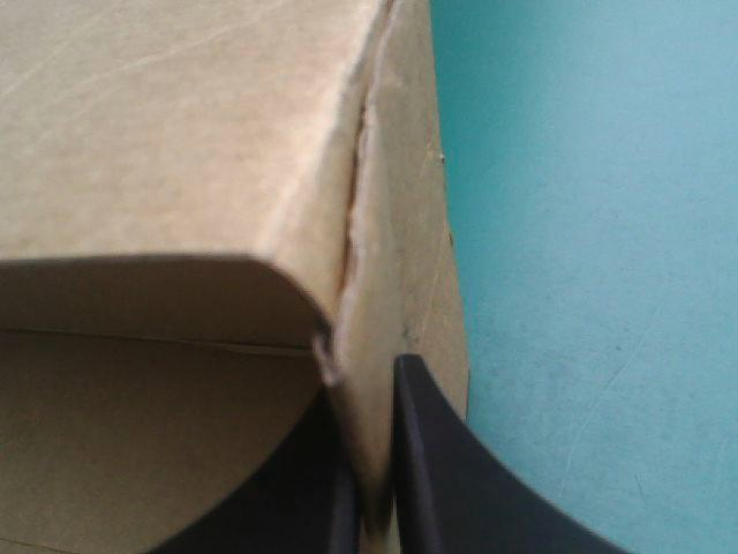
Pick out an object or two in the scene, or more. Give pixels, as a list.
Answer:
- end wall (398,231)

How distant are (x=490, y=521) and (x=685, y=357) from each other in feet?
0.70

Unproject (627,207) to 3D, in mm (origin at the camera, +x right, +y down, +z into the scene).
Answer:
(131, -22, 289)

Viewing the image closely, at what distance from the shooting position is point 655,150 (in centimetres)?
30.4

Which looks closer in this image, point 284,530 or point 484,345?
point 284,530

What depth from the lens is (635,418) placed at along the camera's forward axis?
23.3 cm

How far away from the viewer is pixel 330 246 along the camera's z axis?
8.1cm

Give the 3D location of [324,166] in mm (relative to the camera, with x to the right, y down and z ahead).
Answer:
(-6, -12, 83)

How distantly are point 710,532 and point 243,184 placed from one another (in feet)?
0.72

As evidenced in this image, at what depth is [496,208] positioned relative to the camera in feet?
1.02

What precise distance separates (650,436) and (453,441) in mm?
179

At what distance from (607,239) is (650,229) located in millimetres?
20

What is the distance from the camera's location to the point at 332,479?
0.07 meters

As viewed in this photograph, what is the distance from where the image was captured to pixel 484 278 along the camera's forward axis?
0.945 ft

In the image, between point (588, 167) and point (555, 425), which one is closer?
point (555, 425)

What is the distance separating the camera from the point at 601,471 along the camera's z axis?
226 millimetres

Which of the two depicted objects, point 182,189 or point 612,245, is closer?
point 182,189

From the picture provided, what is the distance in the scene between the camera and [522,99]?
0.35 meters
